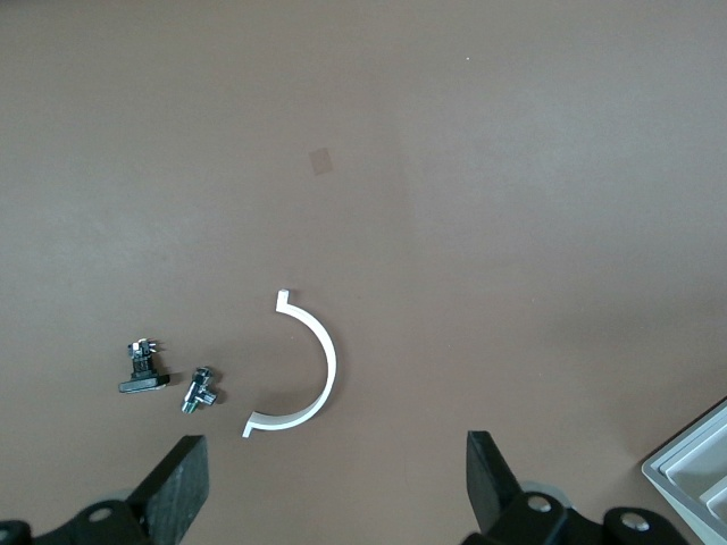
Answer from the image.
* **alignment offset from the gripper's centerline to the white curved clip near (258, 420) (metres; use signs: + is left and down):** [+0.130, +0.156]
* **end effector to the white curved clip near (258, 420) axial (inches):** 15.3
